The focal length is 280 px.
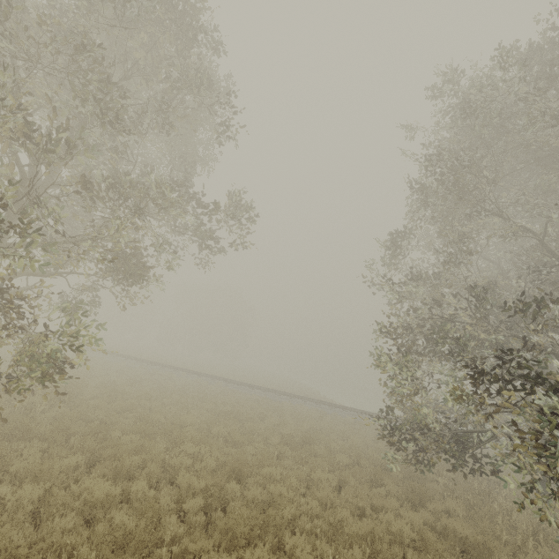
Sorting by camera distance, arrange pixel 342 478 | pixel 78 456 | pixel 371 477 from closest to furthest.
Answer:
pixel 78 456 < pixel 342 478 < pixel 371 477

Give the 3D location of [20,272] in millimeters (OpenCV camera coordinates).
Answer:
(-9027, -251, 9860)

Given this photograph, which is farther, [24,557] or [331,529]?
[331,529]

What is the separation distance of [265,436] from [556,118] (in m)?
14.8

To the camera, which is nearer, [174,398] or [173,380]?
[174,398]

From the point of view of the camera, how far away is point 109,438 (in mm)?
8485

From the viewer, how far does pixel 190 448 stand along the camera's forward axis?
8.54 m

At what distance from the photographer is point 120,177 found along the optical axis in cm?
855

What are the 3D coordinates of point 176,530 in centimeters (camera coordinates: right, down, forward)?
(-196, 478, 536)

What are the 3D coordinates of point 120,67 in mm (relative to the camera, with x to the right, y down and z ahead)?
(-5699, -7575, 10140)

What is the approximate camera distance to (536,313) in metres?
6.10

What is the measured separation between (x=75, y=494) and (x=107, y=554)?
62.0 inches

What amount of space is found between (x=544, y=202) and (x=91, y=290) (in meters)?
18.5

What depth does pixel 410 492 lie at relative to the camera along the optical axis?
9.22 m

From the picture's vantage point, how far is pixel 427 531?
6.98m

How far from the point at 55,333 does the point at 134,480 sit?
3.89 m

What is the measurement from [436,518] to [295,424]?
346 inches

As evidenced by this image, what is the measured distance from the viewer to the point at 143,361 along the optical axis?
26876 millimetres

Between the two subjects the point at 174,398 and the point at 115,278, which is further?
the point at 174,398

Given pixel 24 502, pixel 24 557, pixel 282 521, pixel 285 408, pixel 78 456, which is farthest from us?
pixel 285 408

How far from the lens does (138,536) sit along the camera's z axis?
15.6 ft
